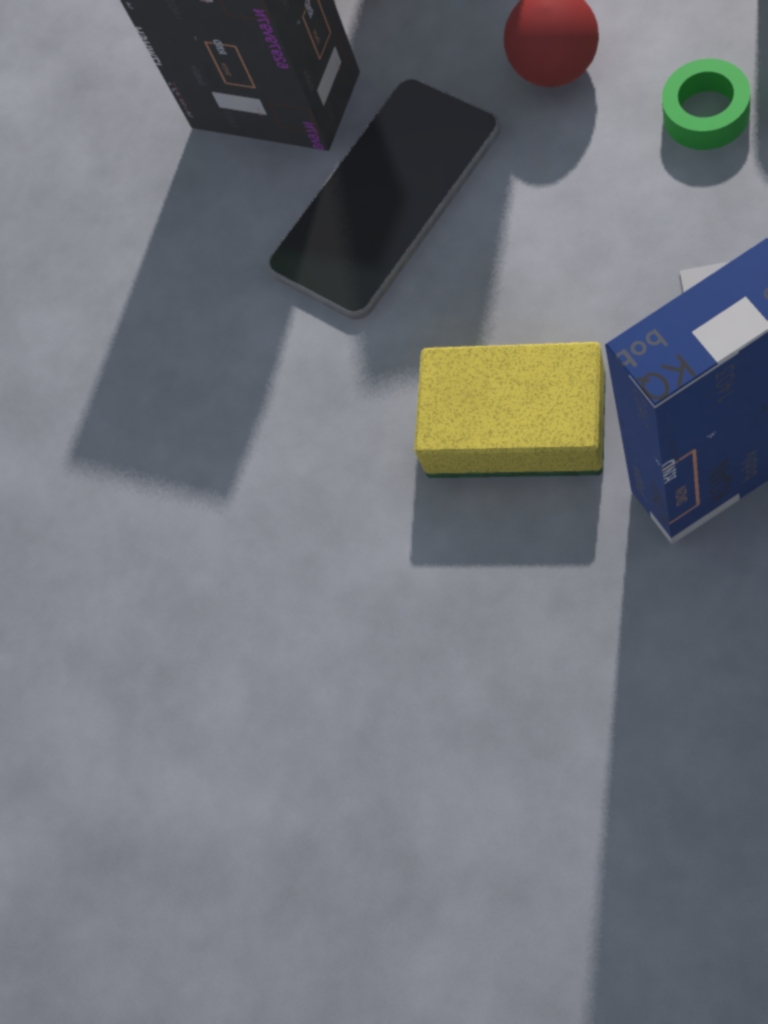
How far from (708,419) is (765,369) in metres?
0.034

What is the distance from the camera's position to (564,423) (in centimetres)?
80.1

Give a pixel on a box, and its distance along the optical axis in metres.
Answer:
(697, 396), 0.661 metres

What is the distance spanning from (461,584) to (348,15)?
399 mm

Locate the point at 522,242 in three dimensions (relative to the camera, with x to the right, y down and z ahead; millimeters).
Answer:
(81, -158, 889)

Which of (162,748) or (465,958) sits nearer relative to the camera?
(465,958)

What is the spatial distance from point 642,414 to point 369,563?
21.4 centimetres

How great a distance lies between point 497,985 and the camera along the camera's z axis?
739 mm

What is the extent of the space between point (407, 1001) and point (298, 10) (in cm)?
54.0

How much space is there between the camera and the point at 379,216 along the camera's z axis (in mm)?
907

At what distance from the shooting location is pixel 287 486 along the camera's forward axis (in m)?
0.864

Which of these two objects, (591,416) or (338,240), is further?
(338,240)

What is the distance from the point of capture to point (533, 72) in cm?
89.2

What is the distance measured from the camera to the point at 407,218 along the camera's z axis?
2.960 feet

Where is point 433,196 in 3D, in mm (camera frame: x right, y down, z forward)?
(30, -189, 904)

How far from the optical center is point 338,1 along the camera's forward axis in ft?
3.229

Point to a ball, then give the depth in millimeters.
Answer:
(551, 40), 876 millimeters

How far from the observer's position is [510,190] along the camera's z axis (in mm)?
903

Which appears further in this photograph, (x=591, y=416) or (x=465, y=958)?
(x=591, y=416)
